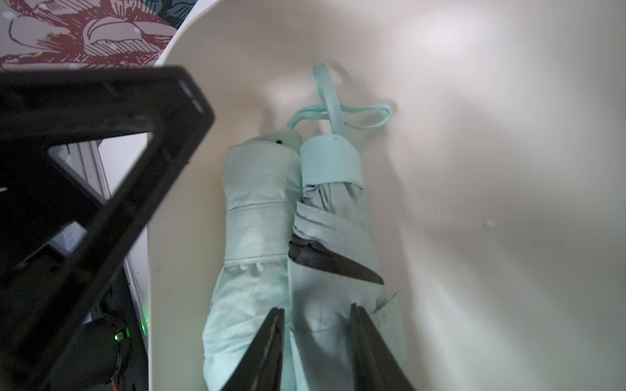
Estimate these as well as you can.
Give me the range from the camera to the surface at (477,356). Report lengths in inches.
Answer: 4.7 inches
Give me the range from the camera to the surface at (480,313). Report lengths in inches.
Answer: 4.8 inches
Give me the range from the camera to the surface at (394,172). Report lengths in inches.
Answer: 5.6 inches
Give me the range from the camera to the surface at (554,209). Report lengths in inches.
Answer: 4.4 inches
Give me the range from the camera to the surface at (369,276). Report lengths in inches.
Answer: 4.2 inches
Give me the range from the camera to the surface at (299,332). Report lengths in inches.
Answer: 3.7 inches
